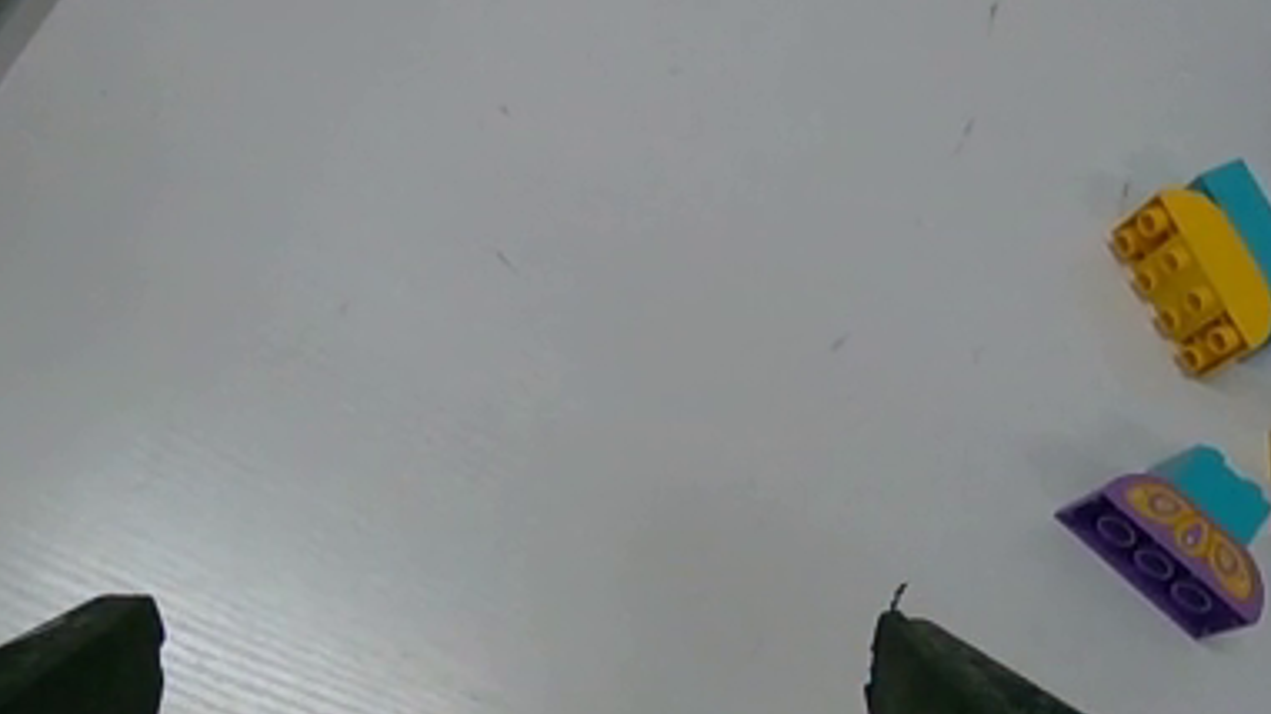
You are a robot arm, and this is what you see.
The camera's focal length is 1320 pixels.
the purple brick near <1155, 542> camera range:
0.41 m
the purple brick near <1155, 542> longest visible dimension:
0.06 m
